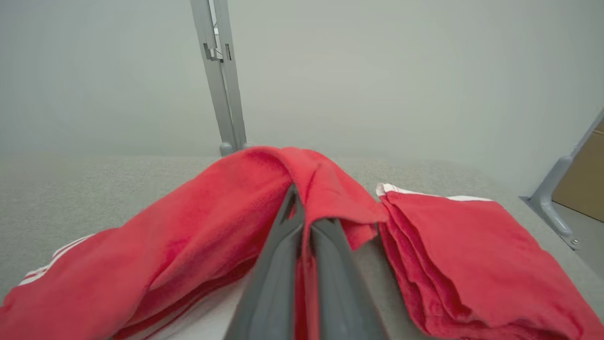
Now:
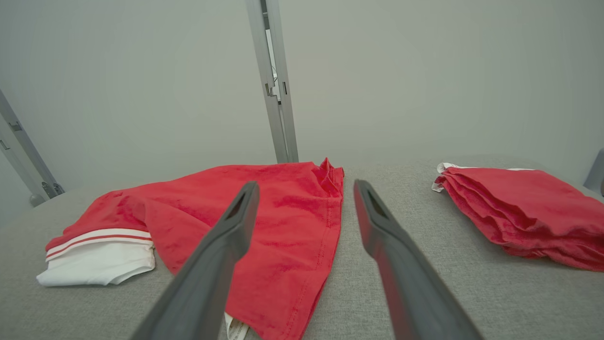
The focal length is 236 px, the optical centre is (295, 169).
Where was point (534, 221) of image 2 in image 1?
[469, 311]
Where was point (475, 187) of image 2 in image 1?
[410, 230]
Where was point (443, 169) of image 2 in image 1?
[383, 192]
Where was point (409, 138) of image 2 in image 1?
[368, 127]
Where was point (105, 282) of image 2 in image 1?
out of view
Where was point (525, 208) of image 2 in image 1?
[461, 282]
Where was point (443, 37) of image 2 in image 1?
[420, 12]
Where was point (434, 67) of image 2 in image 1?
[405, 48]
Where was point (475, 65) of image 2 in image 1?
[450, 52]
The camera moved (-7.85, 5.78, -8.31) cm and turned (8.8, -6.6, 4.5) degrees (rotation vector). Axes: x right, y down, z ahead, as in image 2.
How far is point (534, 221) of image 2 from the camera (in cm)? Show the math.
Same point in image 1: (469, 311)
Lens distortion: too large to triangulate
Depth ≈ 20.5 cm
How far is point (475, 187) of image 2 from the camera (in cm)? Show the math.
Same point in image 1: (410, 230)
Lens distortion: small
With the camera's turn undone = (410, 230) rotated by (-8.8, 6.6, -4.5) degrees = (460, 265)
Disparity in y = 265 − 187 = 78 px
Pixels from centre = 265 − 169 = 96 px
Depth = (focal length × move down − pixels from centre × move ahead) ÷ disparity = (236 × 5.78 − 96 × (-8.31)) ÷ 78 = (1364.08 − (-797.76)) ÷ 78 = 2161.84 ÷ 78 = 27.7 cm
